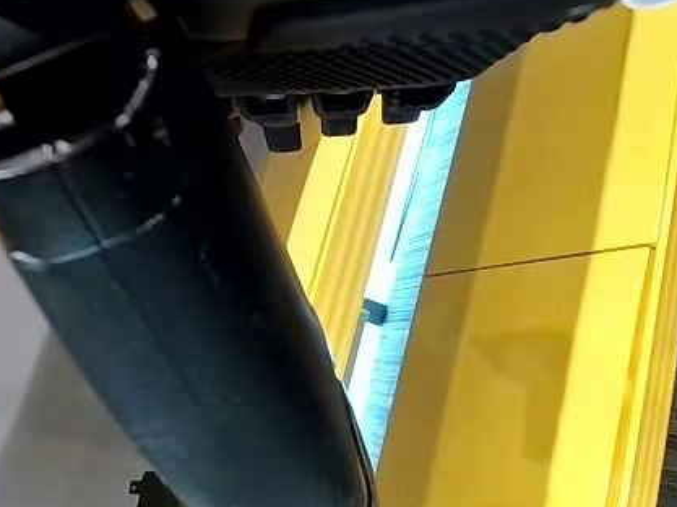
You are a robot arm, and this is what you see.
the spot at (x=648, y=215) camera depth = 59.0 cm.
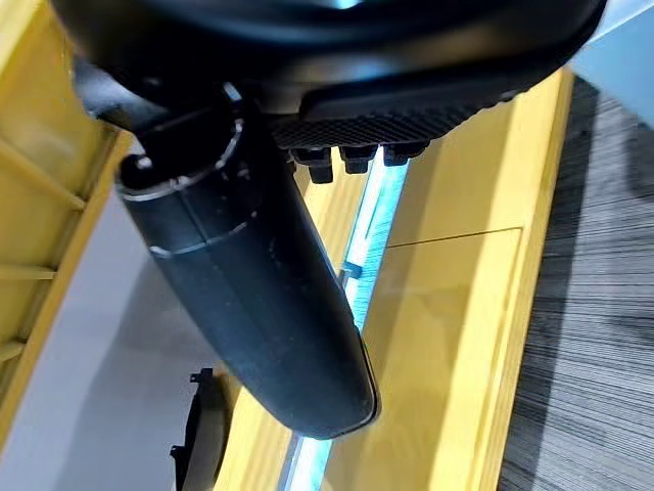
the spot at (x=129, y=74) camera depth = 4.8 cm.
